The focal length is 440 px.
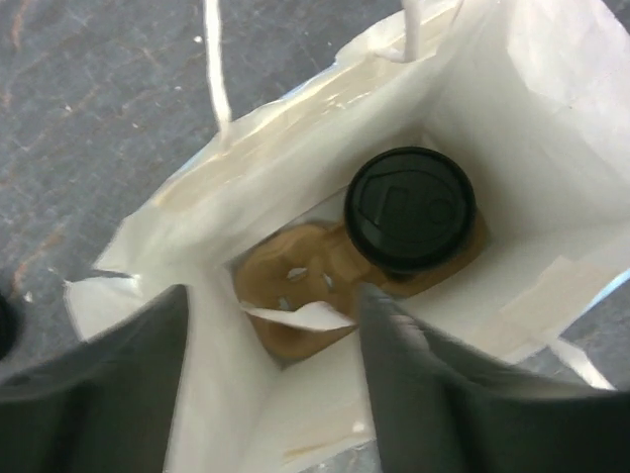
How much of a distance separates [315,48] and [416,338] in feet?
1.326

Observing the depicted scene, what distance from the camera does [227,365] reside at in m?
0.260

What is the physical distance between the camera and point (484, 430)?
0.193 ft

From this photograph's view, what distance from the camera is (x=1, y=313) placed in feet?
1.339

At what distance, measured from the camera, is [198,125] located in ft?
1.445

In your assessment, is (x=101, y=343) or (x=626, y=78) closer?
(x=101, y=343)

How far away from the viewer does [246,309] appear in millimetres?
377

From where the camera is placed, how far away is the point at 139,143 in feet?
1.448

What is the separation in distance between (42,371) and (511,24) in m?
0.213

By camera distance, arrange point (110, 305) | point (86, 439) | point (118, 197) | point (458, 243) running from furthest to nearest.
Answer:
point (118, 197) > point (458, 243) > point (110, 305) > point (86, 439)

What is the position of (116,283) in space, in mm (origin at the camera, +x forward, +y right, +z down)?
(188, -89, 21)

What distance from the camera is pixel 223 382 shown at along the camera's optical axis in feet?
0.778

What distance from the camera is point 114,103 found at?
0.445 meters

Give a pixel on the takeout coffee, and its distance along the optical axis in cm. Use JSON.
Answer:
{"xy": [410, 208], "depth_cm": 29.9}

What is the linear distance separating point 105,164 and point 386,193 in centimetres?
30.4

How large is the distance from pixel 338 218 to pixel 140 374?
1.064 ft

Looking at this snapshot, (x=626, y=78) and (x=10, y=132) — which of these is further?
(x=10, y=132)

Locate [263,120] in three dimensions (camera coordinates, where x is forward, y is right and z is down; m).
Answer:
(0.177, -0.022, -0.047)
